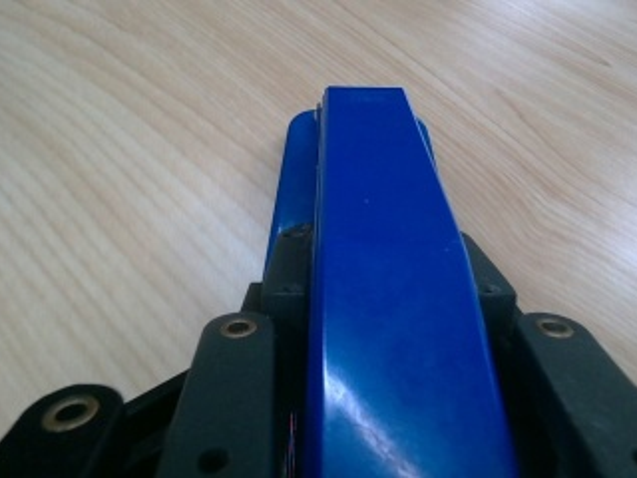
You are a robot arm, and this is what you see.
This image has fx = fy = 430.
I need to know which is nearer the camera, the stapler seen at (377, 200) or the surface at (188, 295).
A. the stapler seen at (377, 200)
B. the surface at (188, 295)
A

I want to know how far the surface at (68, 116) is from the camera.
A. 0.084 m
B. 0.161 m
B

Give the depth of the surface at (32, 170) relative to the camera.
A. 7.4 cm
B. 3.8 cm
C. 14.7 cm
C

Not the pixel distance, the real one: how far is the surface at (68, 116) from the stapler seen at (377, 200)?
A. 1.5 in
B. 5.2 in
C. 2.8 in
B

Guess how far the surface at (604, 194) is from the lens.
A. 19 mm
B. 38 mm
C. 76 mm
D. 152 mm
D

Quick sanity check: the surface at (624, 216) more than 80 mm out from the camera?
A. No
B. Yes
B

